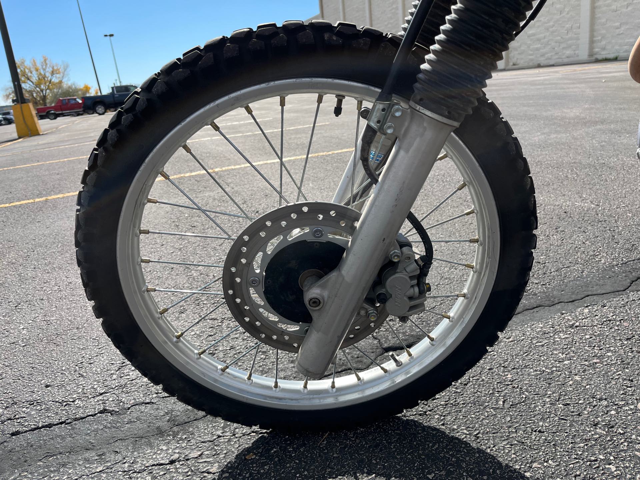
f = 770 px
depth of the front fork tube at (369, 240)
Roughly 1.055 meters.
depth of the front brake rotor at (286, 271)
Roughly 1.146 meters.
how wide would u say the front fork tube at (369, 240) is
Roughly 0.054 meters.
